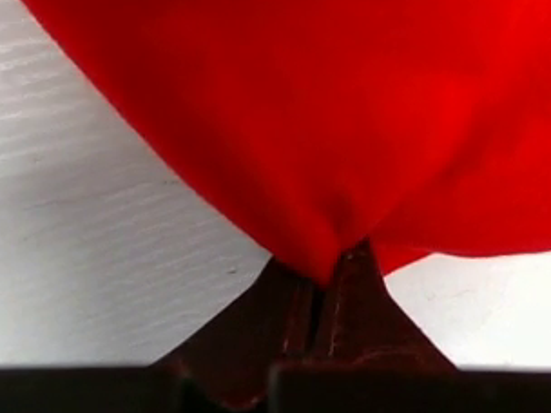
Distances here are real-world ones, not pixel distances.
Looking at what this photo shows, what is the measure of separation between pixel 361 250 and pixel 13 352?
72 mm

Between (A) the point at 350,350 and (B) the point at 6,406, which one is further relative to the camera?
(A) the point at 350,350

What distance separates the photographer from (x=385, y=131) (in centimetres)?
13.7

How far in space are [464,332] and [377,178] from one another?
58 millimetres

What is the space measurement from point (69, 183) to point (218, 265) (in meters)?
0.034

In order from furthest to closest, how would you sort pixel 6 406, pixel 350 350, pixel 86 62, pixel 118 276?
pixel 118 276
pixel 86 62
pixel 350 350
pixel 6 406

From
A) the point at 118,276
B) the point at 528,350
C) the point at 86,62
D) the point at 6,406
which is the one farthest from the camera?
the point at 528,350

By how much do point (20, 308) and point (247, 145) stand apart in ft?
0.179

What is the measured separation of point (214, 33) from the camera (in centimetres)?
12.6

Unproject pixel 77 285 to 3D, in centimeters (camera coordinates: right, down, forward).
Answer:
(-3.8, 1.5, 14.5)

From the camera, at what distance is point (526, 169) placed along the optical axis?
148mm

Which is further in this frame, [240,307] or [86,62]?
[86,62]

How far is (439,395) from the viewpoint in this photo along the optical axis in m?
0.034

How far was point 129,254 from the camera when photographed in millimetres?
144

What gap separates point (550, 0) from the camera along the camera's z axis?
133 mm

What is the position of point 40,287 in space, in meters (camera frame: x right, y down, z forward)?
(-0.045, 0.015, 0.143)

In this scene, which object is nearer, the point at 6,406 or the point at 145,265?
the point at 6,406

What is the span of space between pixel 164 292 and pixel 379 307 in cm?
6.2

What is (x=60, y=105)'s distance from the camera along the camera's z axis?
128mm

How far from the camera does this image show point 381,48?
0.131 meters

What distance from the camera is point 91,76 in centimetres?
12.7

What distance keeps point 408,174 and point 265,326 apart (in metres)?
0.059

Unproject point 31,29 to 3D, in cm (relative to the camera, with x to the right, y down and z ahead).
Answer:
(-4.0, -2.9, 12.1)
